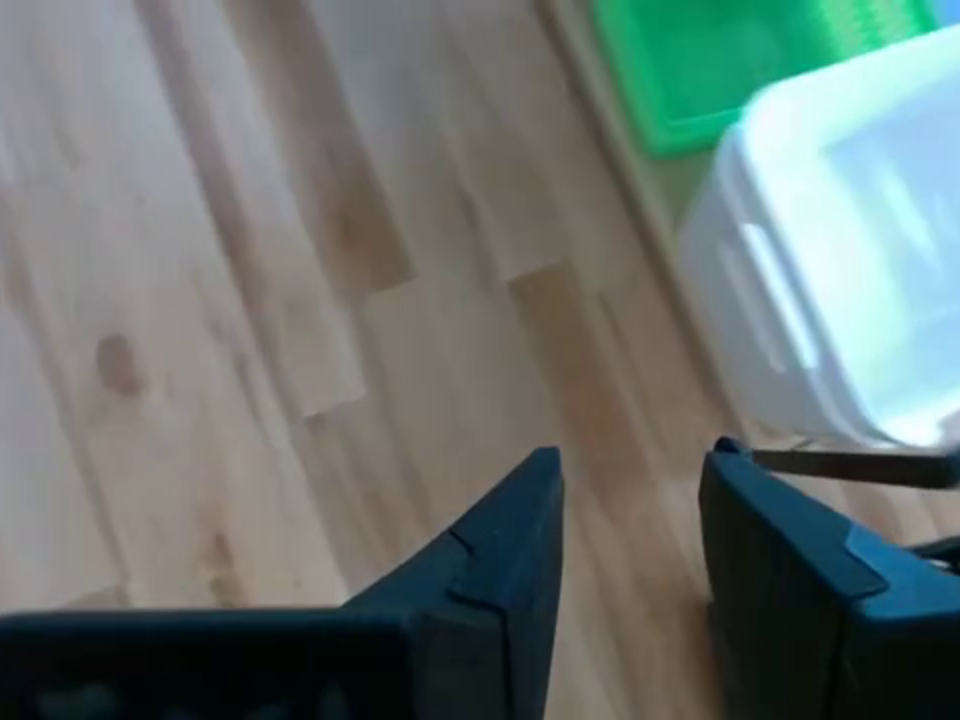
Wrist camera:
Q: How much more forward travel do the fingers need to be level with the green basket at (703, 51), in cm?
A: 32.8 cm
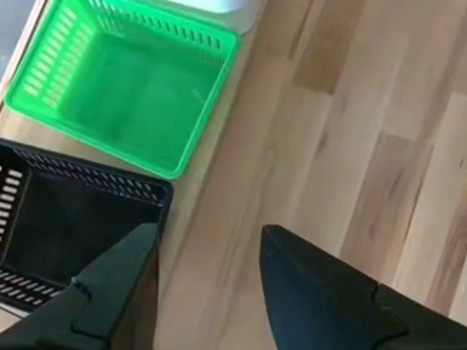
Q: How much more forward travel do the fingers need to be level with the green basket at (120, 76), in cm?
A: 31.9 cm
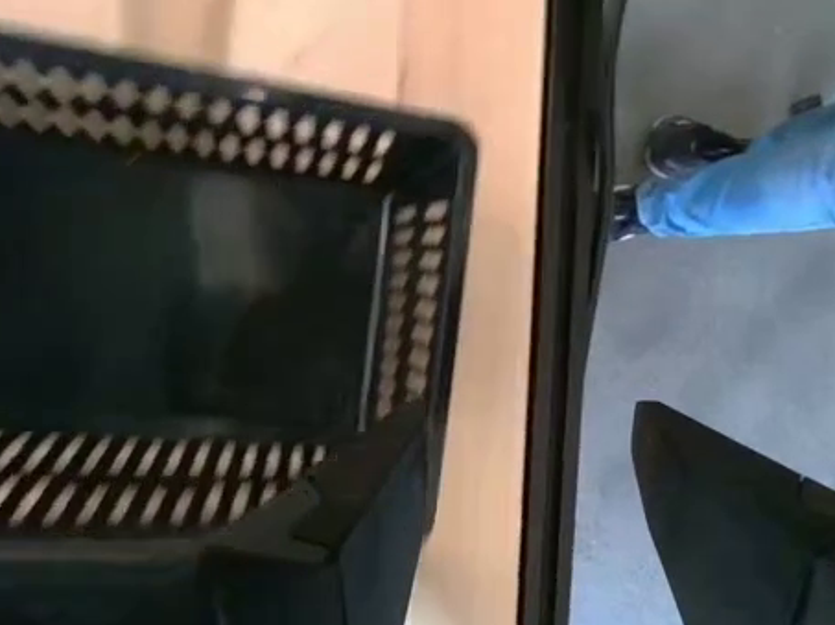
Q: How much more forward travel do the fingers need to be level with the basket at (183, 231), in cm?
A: 8.7 cm
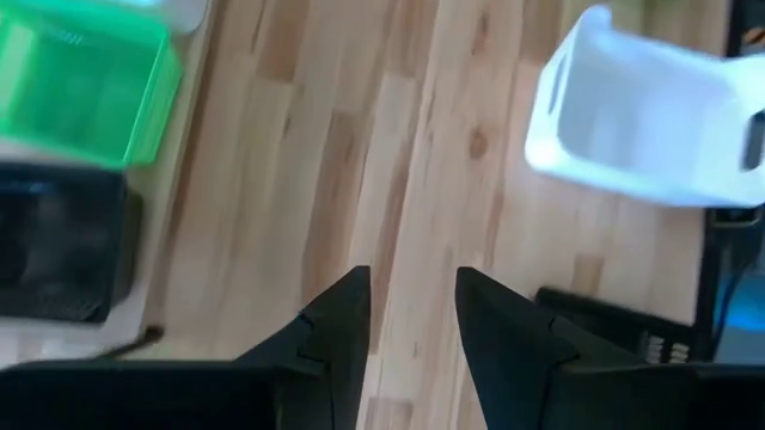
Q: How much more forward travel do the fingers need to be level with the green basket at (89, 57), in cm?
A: 27.7 cm
